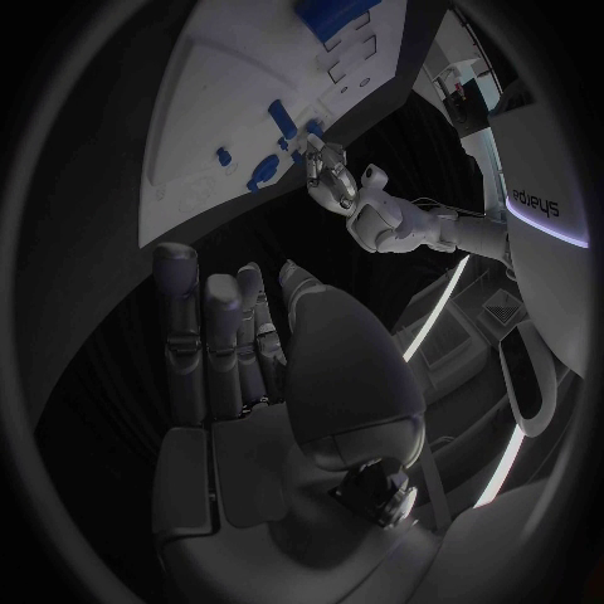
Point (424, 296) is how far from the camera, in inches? That's 98.4 inches.
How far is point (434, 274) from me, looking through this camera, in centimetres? Point (434, 274) sits about 120.2 centimetres away.
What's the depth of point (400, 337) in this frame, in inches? Point (400, 337) sits about 97.0 inches away.
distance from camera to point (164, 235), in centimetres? The camera is 21.7 centimetres from point (164, 235).
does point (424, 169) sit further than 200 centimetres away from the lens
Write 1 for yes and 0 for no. 0
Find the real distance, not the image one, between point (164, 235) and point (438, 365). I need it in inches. Best guess: 111.2 inches.
